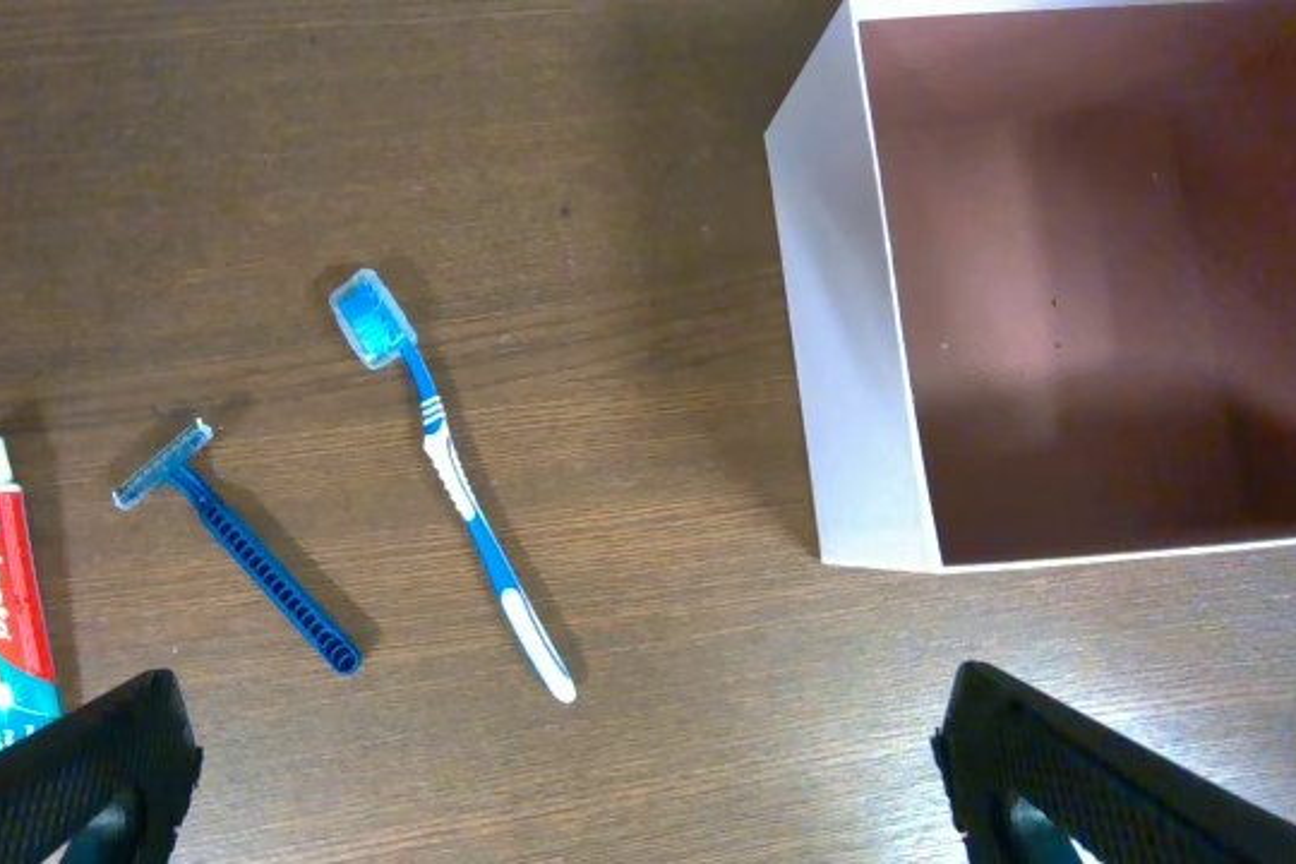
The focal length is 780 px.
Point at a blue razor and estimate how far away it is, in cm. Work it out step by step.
Pixel: (169, 469)
Endpoints: (153, 456), (353, 673)
Size in pixels = √((353 - 153)² + (673 - 456)²) = 295 px
Real size ≈ 11.5 cm
Depth = focal length × real size / size in pixels = 780 × 11.5 / 295 = 30.4 cm
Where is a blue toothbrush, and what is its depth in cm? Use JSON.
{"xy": [370, 320], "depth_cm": 31.1}
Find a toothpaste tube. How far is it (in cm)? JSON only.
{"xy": [8, 637], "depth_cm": 28.6}
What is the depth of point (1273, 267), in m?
0.314
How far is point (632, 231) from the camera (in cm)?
33.8
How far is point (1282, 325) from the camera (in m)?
0.311
